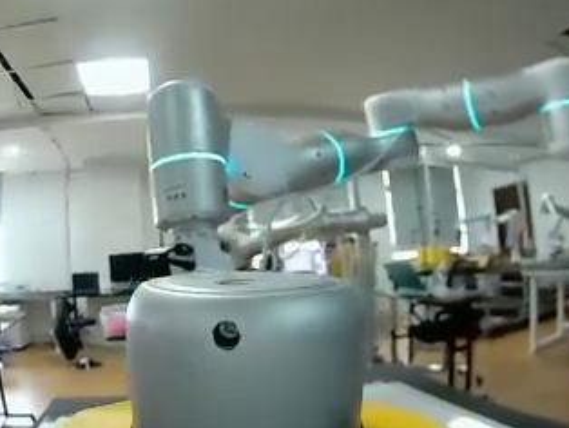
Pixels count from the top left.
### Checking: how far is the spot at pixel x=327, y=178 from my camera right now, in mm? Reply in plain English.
The z-distance from the camera to the spot at pixel x=327, y=178 is 646 mm.

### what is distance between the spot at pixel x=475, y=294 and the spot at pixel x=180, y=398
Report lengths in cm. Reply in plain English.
Between the spot at pixel x=475, y=294 and the spot at pixel x=180, y=398, the distance is 228.8 cm.

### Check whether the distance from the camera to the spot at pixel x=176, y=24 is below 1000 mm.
No

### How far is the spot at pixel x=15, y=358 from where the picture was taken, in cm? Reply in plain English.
The spot at pixel x=15, y=358 lies at roughly 344.9 cm from the camera.

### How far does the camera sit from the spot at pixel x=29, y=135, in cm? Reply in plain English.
In camera coordinates, the spot at pixel x=29, y=135 has a depth of 345.3 cm.

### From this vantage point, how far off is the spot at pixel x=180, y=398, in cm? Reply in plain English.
The spot at pixel x=180, y=398 appears at a camera distance of 6.3 cm.

